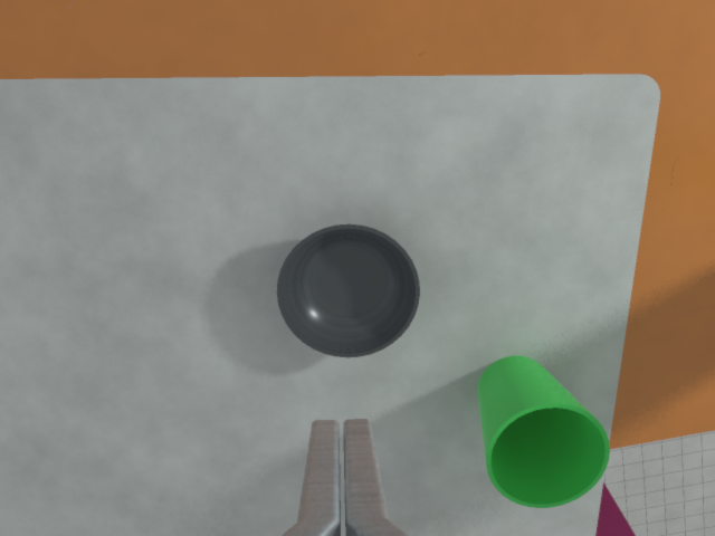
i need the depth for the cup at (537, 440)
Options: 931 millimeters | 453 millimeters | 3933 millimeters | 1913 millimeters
453 millimeters
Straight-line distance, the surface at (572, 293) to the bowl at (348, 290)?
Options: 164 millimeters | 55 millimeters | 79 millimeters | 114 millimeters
164 millimeters
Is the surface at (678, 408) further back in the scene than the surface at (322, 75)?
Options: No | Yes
Yes
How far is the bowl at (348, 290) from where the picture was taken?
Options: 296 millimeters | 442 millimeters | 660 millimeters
442 millimeters
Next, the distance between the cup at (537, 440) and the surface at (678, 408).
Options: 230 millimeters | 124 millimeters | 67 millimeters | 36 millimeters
124 millimeters
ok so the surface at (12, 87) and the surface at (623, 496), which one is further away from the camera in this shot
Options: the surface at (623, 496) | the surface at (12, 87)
the surface at (623, 496)
